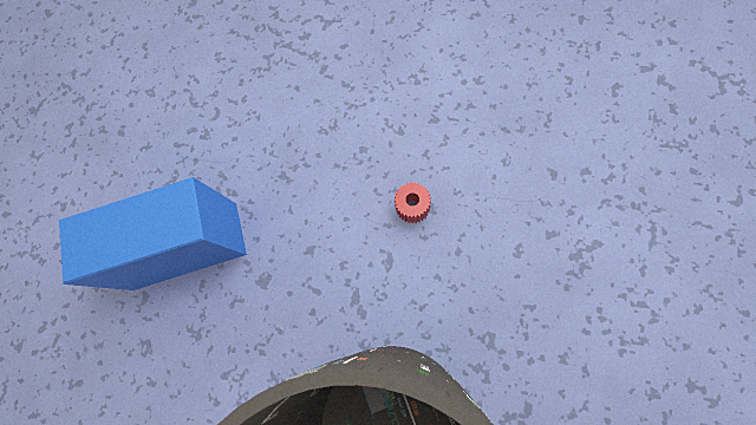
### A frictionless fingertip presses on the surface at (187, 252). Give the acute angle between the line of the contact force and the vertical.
90 deg.

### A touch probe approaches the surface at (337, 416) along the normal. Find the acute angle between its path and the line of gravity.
0 deg.

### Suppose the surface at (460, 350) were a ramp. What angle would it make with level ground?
0 deg.

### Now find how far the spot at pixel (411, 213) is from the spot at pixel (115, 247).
6.9 inches.

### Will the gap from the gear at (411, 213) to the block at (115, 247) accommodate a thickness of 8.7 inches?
No.

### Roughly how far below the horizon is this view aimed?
74 deg.

